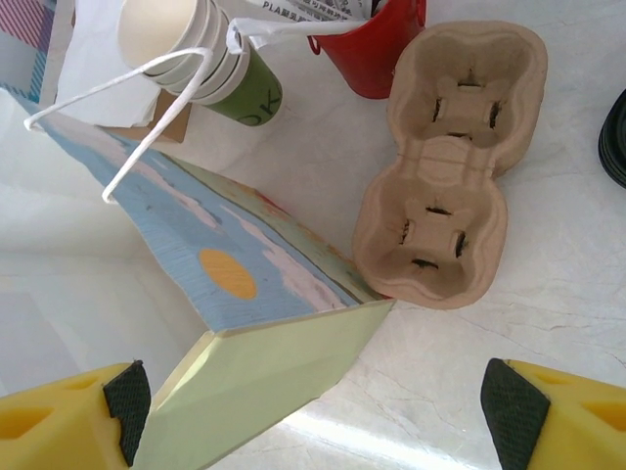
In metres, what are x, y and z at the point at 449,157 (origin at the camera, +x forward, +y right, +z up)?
(0.278, 0.102, 0.057)

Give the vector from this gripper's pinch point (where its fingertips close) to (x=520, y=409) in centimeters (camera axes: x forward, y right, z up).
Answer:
(-1.6, 4.2, 0.0)

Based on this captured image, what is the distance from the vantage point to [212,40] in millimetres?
316

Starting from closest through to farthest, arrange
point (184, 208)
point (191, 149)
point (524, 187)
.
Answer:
point (184, 208), point (524, 187), point (191, 149)

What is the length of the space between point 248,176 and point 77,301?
23.7 centimetres

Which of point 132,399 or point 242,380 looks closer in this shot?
point 132,399

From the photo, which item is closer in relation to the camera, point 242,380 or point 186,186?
point 242,380

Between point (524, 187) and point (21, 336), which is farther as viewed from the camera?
point (524, 187)

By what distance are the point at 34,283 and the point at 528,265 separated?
0.386 meters

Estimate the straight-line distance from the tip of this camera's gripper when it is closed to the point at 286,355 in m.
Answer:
0.115

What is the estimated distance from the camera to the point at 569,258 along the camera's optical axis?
0.314 meters

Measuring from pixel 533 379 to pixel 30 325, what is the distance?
0.905 feet

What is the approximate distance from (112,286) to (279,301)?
0.207 meters

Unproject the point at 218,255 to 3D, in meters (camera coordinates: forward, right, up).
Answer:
(0.173, -0.040, -0.008)

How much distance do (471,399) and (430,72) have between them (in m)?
0.279

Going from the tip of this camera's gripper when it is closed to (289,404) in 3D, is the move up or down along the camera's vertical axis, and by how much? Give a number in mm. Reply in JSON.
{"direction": "down", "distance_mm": 85}

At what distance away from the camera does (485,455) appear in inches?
12.71

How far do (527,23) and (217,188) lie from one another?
1.041ft

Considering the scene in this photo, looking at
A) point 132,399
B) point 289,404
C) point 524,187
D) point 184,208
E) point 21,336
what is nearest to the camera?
point 132,399

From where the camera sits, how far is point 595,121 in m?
0.317

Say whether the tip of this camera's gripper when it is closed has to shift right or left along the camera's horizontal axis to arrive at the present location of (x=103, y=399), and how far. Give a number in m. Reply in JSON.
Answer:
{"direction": "left", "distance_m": 0.042}

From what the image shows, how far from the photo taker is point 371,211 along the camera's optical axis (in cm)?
30.1

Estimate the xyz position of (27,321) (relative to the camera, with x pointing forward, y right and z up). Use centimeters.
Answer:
(24.1, -17.8, -5.4)

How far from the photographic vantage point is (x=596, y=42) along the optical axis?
32.4 cm

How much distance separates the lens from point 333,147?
41.8 cm

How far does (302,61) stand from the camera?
44.8 cm

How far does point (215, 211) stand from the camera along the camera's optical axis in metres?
0.234
